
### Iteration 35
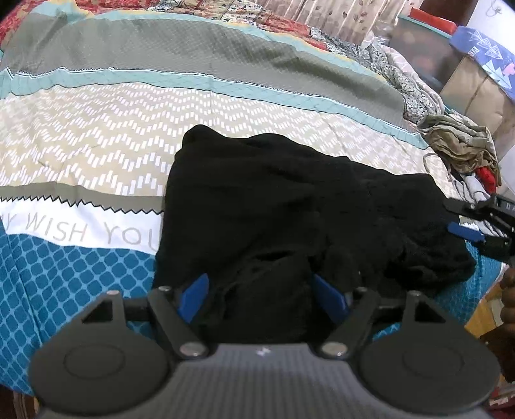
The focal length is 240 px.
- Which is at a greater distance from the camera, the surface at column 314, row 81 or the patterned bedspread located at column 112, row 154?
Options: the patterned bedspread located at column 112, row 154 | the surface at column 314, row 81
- the surface at column 314, row 81
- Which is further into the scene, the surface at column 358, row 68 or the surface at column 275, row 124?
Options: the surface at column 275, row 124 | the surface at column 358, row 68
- the surface at column 358, row 68
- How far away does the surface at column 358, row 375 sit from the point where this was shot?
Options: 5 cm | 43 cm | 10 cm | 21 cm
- 5 cm

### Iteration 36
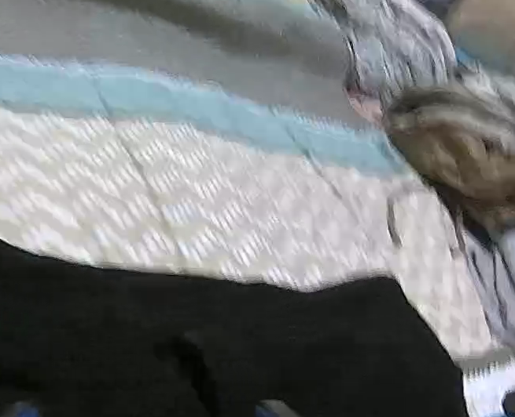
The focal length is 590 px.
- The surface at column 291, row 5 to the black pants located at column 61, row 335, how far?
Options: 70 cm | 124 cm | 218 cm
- 70 cm
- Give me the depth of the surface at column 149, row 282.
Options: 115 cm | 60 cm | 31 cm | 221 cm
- 31 cm
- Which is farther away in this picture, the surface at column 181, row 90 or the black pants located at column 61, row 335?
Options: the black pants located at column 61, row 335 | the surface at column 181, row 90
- the surface at column 181, row 90

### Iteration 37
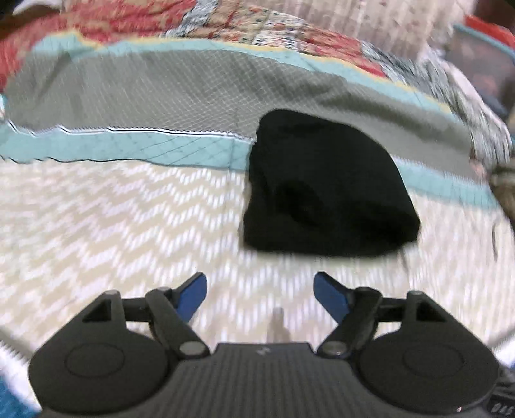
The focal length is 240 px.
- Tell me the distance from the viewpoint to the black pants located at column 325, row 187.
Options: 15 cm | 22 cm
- 22 cm
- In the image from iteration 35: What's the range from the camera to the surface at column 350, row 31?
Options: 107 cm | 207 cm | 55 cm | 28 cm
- 107 cm
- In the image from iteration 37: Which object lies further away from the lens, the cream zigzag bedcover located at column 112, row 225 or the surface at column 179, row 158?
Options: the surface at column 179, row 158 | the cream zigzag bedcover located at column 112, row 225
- the surface at column 179, row 158
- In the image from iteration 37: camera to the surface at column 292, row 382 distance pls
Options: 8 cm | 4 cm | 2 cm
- 4 cm
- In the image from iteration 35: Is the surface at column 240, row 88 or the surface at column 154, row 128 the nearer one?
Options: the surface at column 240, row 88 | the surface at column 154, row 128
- the surface at column 154, row 128
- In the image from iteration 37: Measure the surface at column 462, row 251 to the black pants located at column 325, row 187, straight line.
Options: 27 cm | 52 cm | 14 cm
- 27 cm
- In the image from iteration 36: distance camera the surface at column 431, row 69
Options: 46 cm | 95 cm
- 95 cm
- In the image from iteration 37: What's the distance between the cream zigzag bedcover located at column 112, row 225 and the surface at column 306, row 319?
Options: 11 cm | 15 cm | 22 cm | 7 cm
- 22 cm
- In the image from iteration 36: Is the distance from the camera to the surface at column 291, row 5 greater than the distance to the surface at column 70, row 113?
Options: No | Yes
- Yes
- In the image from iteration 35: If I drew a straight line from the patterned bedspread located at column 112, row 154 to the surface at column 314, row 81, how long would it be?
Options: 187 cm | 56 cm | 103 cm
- 56 cm
